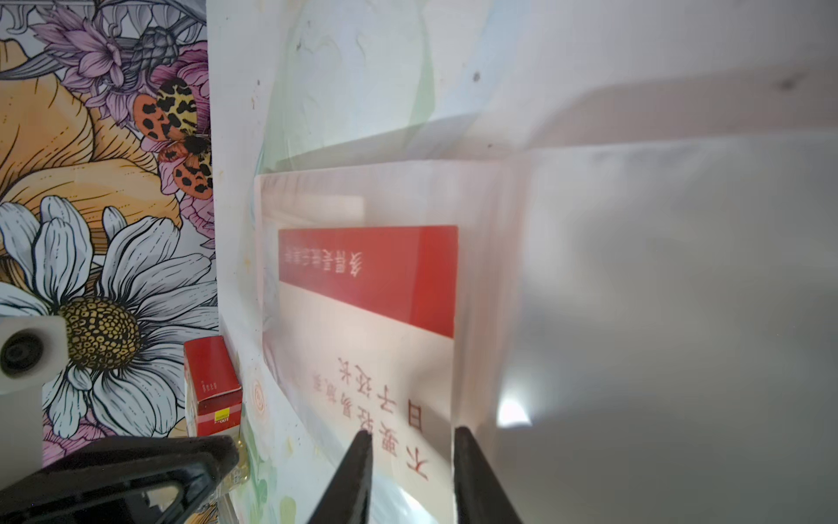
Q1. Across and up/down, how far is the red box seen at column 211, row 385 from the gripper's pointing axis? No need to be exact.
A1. left 24 cm; down 17 cm

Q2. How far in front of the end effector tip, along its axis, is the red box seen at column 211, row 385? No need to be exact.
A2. 19 cm

